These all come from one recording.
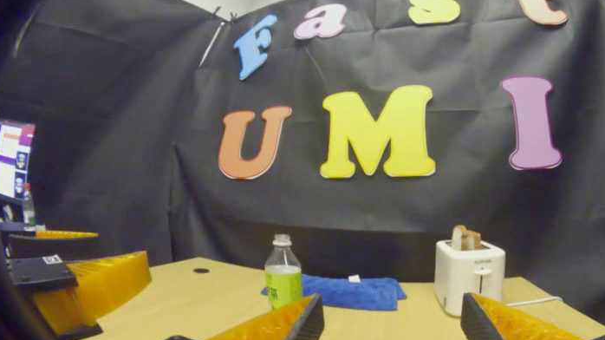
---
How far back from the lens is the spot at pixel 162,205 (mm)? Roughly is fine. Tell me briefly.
1297 mm or so.
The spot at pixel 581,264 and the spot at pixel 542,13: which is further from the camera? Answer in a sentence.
The spot at pixel 542,13, it's more distant.
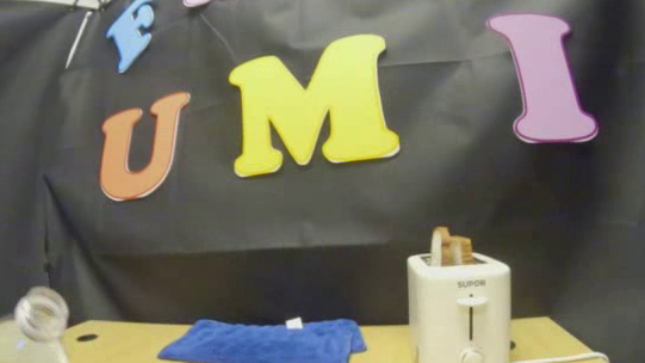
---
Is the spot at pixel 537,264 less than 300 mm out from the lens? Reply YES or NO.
NO
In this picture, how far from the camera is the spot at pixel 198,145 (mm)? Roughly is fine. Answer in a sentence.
The depth is 958 mm.
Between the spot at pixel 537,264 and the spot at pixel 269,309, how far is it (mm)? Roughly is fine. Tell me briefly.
Around 569 mm.
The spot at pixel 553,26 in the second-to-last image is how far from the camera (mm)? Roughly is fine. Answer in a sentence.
The depth is 581 mm.
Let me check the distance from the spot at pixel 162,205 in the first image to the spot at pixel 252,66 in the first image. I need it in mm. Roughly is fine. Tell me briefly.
Best guess: 869 mm.
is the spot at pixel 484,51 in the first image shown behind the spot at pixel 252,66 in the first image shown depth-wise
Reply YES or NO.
NO
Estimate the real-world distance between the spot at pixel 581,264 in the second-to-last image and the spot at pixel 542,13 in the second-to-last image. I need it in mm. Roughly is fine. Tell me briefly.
1002 mm
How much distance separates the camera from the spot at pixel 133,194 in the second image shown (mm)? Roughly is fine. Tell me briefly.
Depth: 1020 mm.
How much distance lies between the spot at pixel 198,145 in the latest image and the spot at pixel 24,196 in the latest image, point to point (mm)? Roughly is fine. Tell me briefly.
Close to 798 mm.
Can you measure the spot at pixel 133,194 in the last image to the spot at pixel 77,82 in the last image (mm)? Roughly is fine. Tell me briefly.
roughly 745 mm
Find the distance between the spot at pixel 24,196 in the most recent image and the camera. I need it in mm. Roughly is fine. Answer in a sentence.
That's 1143 mm.
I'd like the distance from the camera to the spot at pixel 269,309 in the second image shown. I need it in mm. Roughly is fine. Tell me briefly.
Roughly 807 mm.
